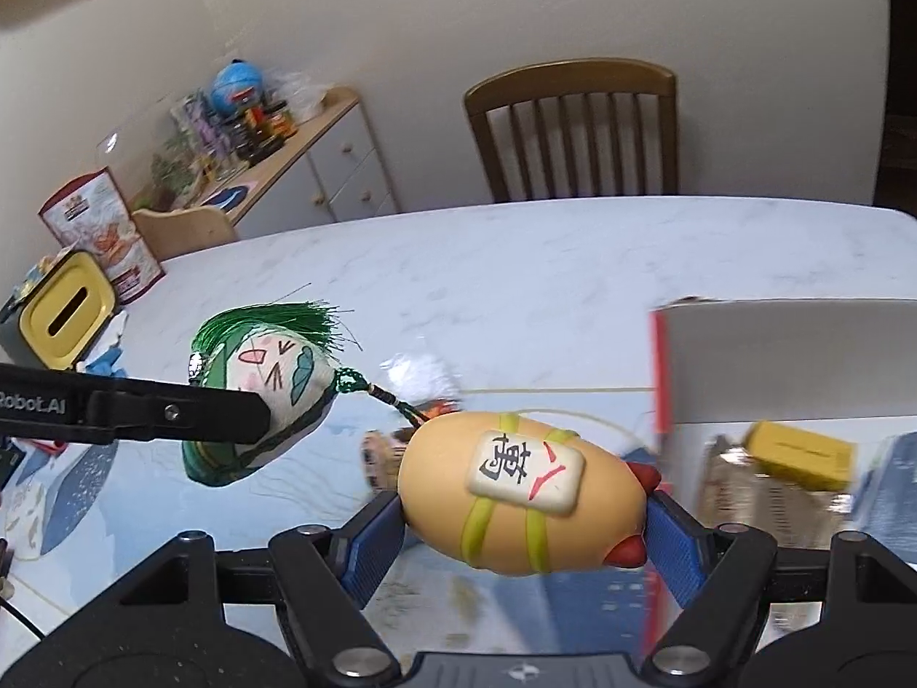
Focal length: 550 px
Q: If a grasp were aimed at the exact centre of this view, on which side of the gripper would the open red-and-white box seen at 841,352 be, left or right?
A: right
Q: Suppose the picture is mirrored top-to-bottom. Is the yellow packet seen at 805,454 then to the left or right of the yellow egg-shaped toy?
A: right
Q: Would it be a mistake to say the yellow egg-shaped toy is farther from the camera than the yellow packet seen at 805,454?
A: yes
Q: Of the two sideways gaps around the yellow packet seen at 805,454, is the gap to the left border the larger one?
A: yes
